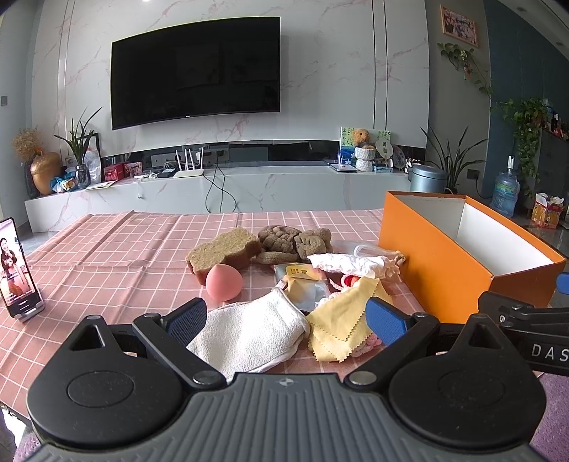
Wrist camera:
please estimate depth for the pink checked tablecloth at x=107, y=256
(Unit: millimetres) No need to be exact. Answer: 477 millimeters
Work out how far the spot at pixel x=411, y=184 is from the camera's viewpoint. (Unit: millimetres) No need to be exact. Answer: 1624 millimeters
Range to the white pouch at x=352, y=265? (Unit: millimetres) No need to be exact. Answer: 336 millimeters
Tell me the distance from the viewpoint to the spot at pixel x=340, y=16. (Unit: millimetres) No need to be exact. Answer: 1397 millimeters
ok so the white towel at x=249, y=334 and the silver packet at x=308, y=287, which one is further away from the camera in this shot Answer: the silver packet
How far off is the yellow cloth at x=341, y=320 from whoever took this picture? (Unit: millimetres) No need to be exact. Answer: 281 millimeters
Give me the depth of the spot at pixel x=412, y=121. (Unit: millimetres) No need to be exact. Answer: 1774 millimeters
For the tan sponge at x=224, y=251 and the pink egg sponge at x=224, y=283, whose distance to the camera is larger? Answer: the tan sponge
